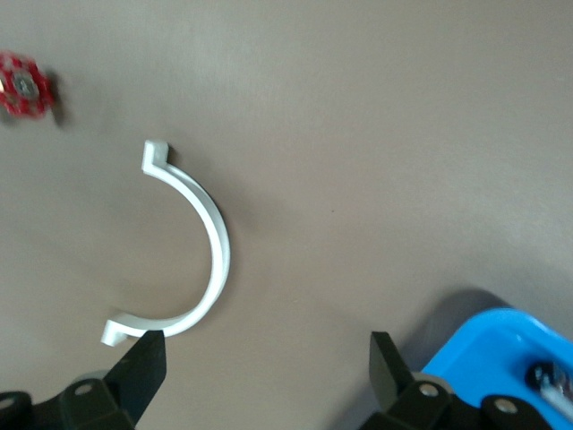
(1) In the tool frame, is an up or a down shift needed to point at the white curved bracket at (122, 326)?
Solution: Go down.
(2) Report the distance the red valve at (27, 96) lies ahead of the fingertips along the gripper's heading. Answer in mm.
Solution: Looks like 140 millimeters.
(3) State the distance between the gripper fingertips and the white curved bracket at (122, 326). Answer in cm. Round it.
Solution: Roughly 22 centimeters.
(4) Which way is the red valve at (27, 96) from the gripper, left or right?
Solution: Pretty sure it's left.
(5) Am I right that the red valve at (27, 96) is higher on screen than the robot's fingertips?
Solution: Yes.
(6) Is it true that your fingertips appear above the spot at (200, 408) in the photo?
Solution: Yes.
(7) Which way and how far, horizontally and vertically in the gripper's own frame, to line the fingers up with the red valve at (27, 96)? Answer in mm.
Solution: Move 211 millimeters to the left and 154 millimeters up.
